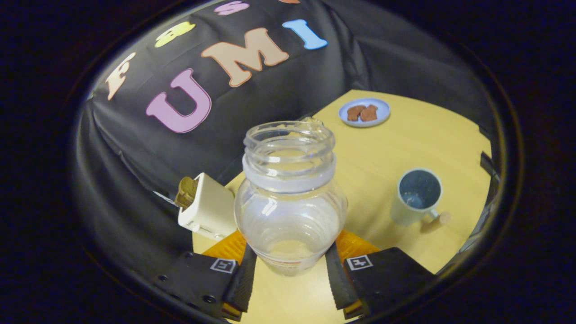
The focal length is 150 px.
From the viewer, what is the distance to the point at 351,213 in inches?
10.60

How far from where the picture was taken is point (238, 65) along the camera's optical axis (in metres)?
0.458

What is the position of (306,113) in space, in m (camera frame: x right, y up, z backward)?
(0.078, 0.328, -0.727)

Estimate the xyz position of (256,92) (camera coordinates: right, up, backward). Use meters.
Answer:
(-0.160, 0.389, -0.570)

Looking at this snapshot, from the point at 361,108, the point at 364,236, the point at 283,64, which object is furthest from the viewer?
the point at 283,64

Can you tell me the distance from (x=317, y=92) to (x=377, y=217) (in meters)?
0.713

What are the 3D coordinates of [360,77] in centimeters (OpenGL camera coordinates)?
(42.2, 64.3, -67.1)

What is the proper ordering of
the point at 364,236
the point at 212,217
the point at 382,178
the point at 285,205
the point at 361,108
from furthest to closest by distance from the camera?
the point at 361,108
the point at 212,217
the point at 382,178
the point at 364,236
the point at 285,205

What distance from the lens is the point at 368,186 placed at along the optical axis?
296 millimetres

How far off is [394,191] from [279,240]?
0.290 metres

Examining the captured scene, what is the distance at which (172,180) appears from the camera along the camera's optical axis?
60.0 centimetres

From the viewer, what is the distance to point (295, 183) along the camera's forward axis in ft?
0.214

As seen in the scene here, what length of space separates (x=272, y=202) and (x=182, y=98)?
2.285 ft

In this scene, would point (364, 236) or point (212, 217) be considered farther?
point (212, 217)

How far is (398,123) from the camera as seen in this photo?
368 millimetres

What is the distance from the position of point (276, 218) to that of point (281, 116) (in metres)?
0.695

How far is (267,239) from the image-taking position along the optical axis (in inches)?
2.89

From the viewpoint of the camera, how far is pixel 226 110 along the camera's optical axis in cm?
56.5

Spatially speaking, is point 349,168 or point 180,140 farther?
point 180,140

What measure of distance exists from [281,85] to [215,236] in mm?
742

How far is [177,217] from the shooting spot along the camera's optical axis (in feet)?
1.961

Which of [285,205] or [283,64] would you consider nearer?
[285,205]

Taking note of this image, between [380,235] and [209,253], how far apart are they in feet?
0.877
